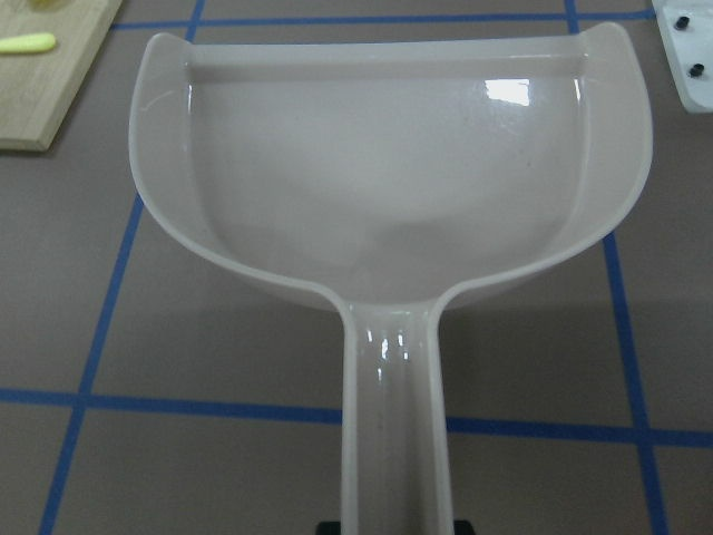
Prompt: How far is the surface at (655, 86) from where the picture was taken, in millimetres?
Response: Estimated at 464 mm.

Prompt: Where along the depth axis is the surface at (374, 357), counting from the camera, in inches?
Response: About 6.0 in.

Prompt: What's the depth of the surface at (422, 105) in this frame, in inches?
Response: Depth: 9.8 in.

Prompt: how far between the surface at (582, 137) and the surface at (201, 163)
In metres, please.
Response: ~0.173 m

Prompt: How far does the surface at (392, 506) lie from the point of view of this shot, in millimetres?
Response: 139 mm or so.

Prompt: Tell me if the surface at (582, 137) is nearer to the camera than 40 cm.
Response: Yes.

